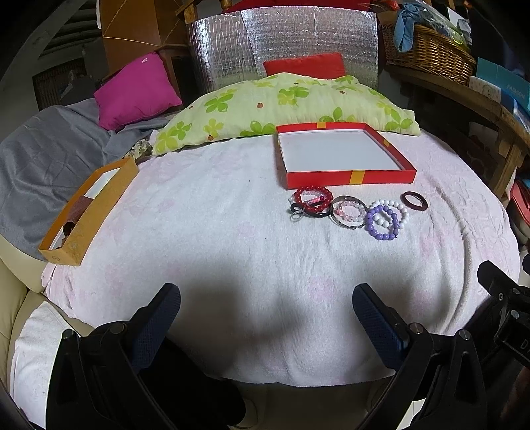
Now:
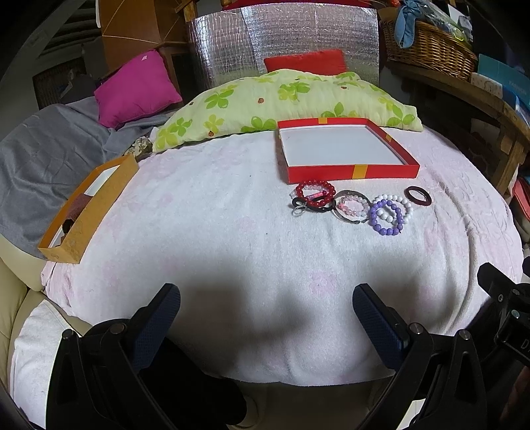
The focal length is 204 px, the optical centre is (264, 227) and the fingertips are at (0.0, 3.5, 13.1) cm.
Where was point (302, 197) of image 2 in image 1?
[300, 202]
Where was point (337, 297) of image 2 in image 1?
[334, 301]
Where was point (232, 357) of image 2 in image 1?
[232, 359]
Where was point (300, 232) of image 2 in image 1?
[299, 237]
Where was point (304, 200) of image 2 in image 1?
[302, 205]
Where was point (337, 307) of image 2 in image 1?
[334, 310]
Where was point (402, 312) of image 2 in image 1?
[401, 313]
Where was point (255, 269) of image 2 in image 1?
[254, 274]
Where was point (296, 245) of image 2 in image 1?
[295, 250]
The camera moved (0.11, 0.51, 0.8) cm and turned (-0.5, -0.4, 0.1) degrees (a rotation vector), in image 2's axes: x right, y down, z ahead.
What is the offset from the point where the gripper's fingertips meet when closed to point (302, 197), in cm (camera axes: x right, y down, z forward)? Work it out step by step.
In image 1: (300, 202)
Lens distortion: small
Without the rotation = (300, 202) rotated by (0.5, 0.4, -0.1) degrees = (301, 200)
Shift in y = 200 − 197 = 3 px, too small to triangulate
Estimated depth ≈ 29.5 cm
Right of the camera = (x − centre x) × depth ÷ focal length = (302 − 264) × 29.5 ÷ 204 = 5.5 cm
Down from the camera = (y − centre y) × depth ÷ focal length = (197 − 227) × 29.5 ÷ 204 = -4.3 cm
Offset = (right, down, depth) − fingertips = (5.5, -4.3, 29.5) − (0.0, 3.5, 13.1) = (5.5, -7.8, 16.4) cm
Would closing now pinch that exact spot? no
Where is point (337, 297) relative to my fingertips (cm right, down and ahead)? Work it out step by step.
In image 1: (334, 301)
Lens distortion: small
Without the rotation = (334, 301) rotated by (0.5, 0.4, -0.1) degrees = (336, 299)
Shift in y = 299 − 297 = 2 px, too small to triangulate
Estimated depth ≈ 20.4 cm
Right of the camera ≈ 8.0 cm
Down from the camera ≈ 7.7 cm
Offset = (right, down, depth) − fingertips = (8.0, 7.7, 20.4) − (0.0, 3.5, 13.1) = (8.0, 4.2, 7.3) cm
Would closing now pinch that exact spot? no
